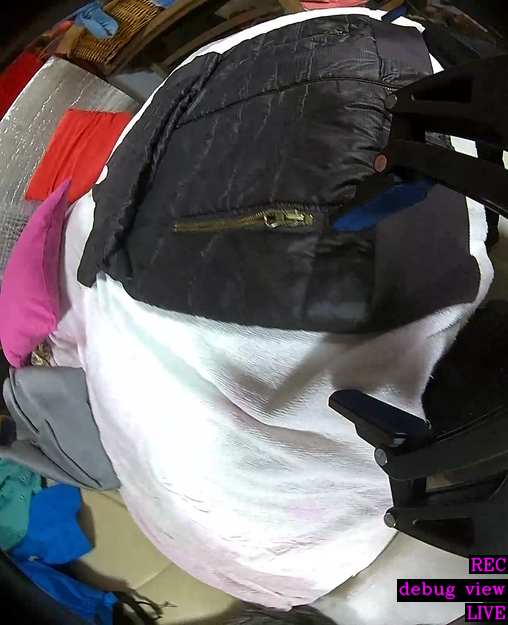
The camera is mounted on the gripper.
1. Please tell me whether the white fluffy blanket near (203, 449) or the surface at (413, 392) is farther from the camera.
The white fluffy blanket near (203, 449).
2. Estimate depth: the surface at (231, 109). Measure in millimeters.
~193mm.
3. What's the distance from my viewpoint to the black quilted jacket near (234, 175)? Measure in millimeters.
~172mm.
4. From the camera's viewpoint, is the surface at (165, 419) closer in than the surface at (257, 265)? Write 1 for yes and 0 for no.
0
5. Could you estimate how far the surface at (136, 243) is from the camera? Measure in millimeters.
~237mm.
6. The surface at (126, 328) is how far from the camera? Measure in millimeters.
~251mm.
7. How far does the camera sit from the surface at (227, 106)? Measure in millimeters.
~198mm.
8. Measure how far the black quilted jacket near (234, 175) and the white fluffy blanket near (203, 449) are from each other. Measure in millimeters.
~236mm.
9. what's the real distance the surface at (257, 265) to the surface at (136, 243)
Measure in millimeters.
~177mm.
